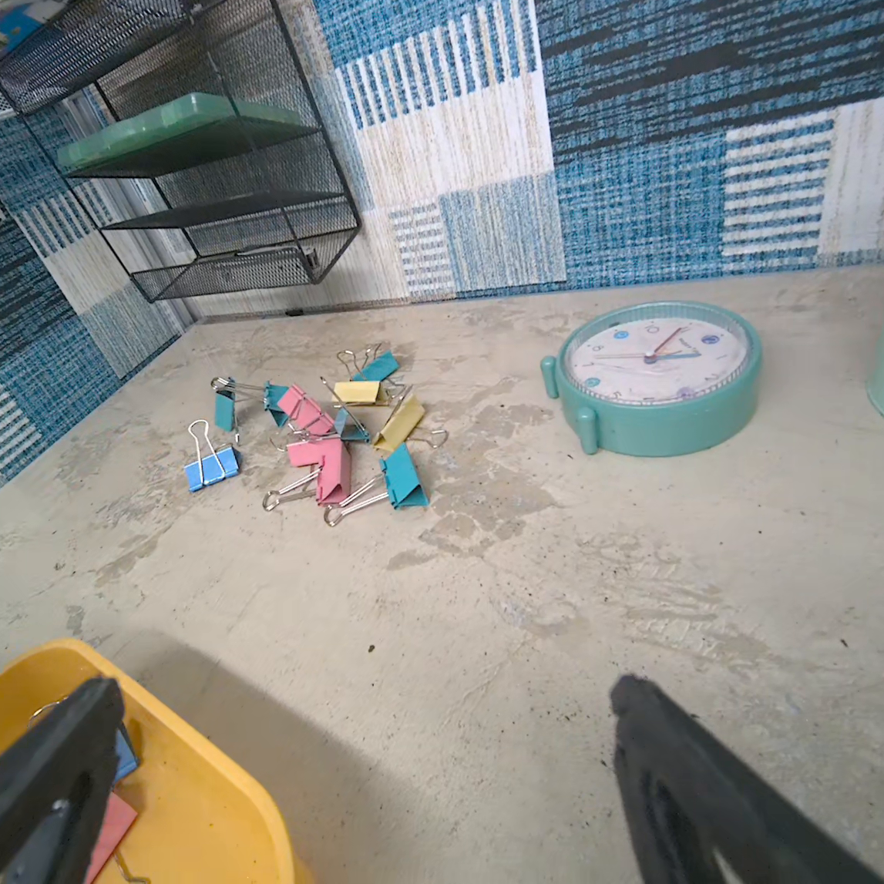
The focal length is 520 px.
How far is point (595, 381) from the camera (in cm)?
37.0
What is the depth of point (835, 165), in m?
0.421
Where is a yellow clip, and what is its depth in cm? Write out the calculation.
Position in the image: (407, 416)
Endpoints: (381, 450), (418, 400)
Size in the image = sqrt((418 - 381)^2 + (450 - 400)^2) = 62 px
Real size ≈ 5.3 cm
Distance from the camera = focal length * real size / size in the image = 520 * 5.3 / 62 = 44.5 cm
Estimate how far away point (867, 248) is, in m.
0.439
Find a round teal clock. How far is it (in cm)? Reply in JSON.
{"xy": [653, 374], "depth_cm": 35.4}
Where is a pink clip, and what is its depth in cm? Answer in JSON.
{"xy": [299, 407], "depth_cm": 48.2}
